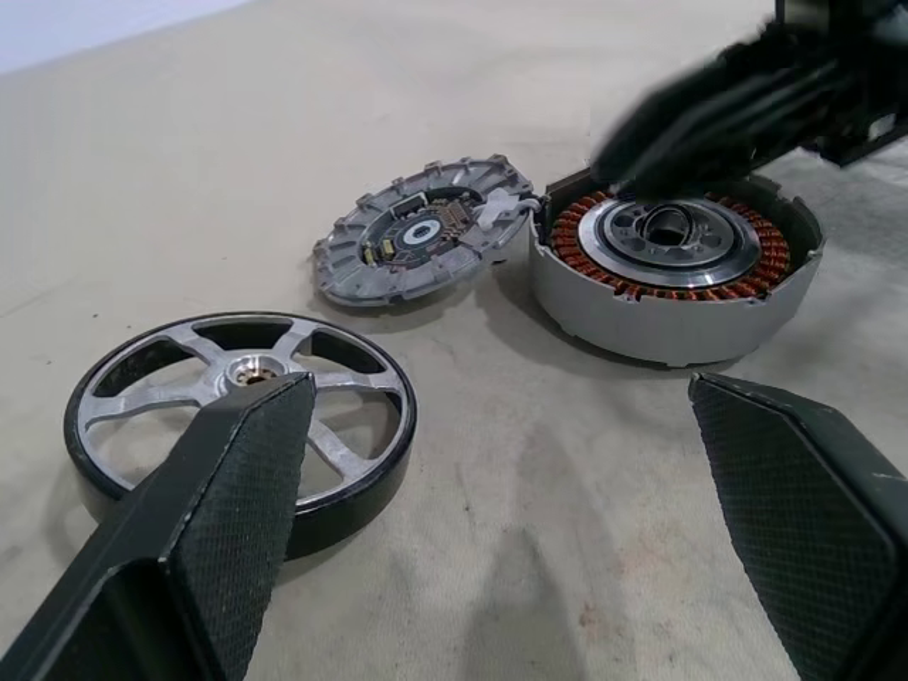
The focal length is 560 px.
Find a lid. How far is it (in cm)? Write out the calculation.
Location: (414, 237)
Edge pixels: (318, 283), (530, 181)
Span in pixels = √((530 - 318)² + (283 - 181)²) = 235 px
Physical span ≈ 9.0 cm
Depth = focal length · physical span / span in pixels = 560 · 9.0 / 235 = 21.4 cm
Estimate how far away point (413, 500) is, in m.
0.15
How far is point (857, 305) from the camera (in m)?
0.19
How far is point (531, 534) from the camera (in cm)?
13.7
